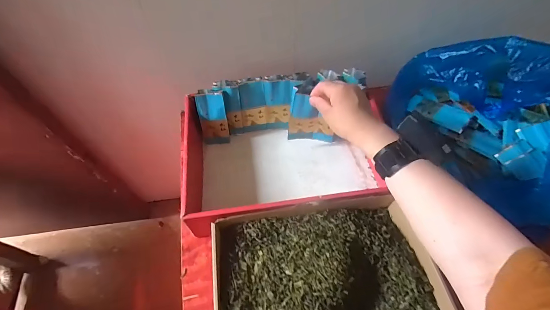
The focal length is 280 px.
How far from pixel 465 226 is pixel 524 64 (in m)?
0.354

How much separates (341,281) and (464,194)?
19.6 cm

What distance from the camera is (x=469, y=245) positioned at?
30.9cm

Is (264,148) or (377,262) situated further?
(264,148)

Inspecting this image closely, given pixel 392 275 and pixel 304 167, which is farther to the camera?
pixel 304 167

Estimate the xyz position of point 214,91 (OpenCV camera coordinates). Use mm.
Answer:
(-122, -129, 565)

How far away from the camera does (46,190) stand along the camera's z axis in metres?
1.275

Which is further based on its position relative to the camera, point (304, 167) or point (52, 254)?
point (52, 254)

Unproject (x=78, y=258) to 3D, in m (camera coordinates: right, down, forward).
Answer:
(-0.839, 0.442, 1.195)

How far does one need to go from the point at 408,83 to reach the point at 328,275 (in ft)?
1.461

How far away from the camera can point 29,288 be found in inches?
41.27

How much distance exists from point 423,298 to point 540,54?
1.445 feet

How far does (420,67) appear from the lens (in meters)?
0.605

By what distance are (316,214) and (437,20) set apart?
780 mm

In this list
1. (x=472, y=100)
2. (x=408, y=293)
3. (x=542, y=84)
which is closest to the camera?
(x=408, y=293)

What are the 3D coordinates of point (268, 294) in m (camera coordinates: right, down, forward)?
(-0.010, 0.203, 0.406)

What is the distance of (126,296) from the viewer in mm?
1174

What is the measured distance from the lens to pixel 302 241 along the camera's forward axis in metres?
0.444

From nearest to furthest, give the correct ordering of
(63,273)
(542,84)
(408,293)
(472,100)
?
1. (408,293)
2. (542,84)
3. (472,100)
4. (63,273)

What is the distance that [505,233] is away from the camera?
291 mm

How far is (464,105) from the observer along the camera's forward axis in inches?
23.72

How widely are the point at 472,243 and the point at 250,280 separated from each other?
296 millimetres

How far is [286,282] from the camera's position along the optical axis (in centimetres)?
40.7
